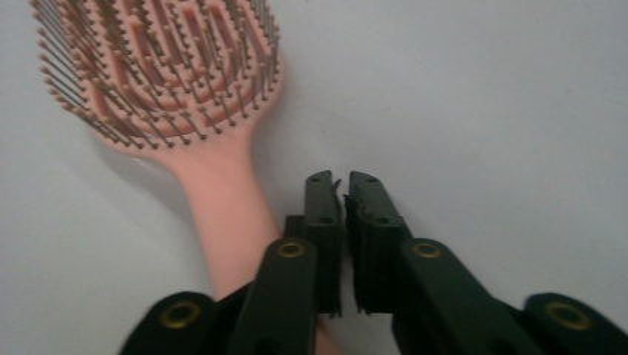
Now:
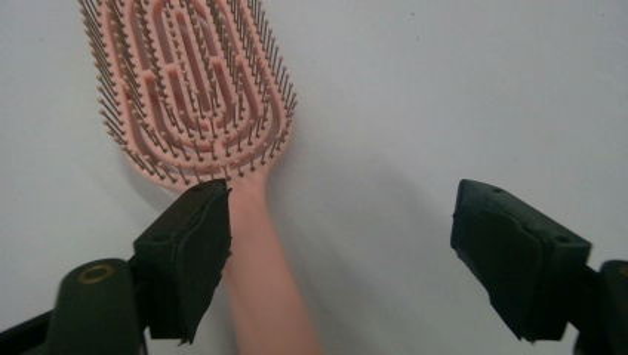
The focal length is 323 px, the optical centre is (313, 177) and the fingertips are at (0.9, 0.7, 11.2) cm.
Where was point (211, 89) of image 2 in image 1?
[179, 36]
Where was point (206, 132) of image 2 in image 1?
[176, 87]
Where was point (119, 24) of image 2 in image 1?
out of view
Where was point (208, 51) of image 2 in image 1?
out of view
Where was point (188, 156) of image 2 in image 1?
[156, 116]
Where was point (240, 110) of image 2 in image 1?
[215, 55]
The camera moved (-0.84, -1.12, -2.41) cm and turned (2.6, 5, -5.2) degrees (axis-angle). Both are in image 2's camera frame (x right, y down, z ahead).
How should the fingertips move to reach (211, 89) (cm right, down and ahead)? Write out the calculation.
In image 1: (179, 36)
Lens distortion: small
Without the rotation = (179, 36) rotated by (-2.6, -5, 5.2) degrees = (161, 35)
Shift in y = 35 - 89 = -54 px
Pixels from centre = 35 - 177 = -142 px
Depth = (focal length * move down - pixels from centre * move ahead) / shift = (323 * (-1.12) - (-142) * (-2.41)) / (-54) = (-361.76 - 342.22) / (-54) = -703.98 / (-54) = 13.0 cm
Right of the camera = (x - centre x) * depth / focal length = (211 - 313) * 13.0 / 323 = -4.1 cm
Down from the camera = (y - centre y) * depth / focal length = (89 - 177) * 13.0 / 323 = -3.5 cm
From the fingertips = (right, down, depth) - fingertips = (-4.1, -3.5, 13.0) - (0.9, 0.7, 11.2) = (-5.0, -4.2, 1.8) cm
Between the fingers? no
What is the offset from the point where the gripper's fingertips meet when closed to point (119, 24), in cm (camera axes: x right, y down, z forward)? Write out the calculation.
In image 1: out of view, so can't triangulate
Estimated depth ~ 13.5 cm
Right of the camera = (x - centre x) * depth / focal length = (119 - 313) * 13.5 / 323 = -8.1 cm
Down from the camera = (y - centre y) * depth / focal length = (24 - 177) * 13.5 / 323 = -6.4 cm
From the fingertips = (right, down, depth) - fingertips = (-8.1, -6.4, 13.5) - (0.9, 0.7, 11.2) = (-9.0, -7.1, 2.3) cm
Between the fingers? no
